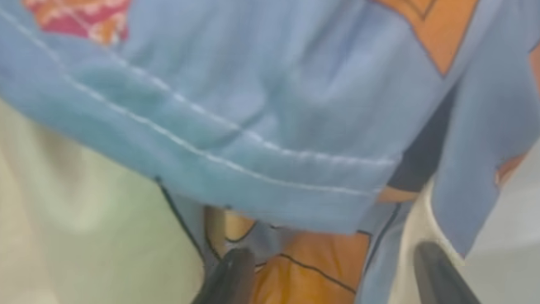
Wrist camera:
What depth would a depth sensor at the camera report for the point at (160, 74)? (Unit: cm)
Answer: 5.6 cm
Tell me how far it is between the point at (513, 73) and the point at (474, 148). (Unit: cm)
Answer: 1.6 cm
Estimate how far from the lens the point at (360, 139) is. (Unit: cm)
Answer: 6.3 cm
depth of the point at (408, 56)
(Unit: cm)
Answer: 6.1 cm
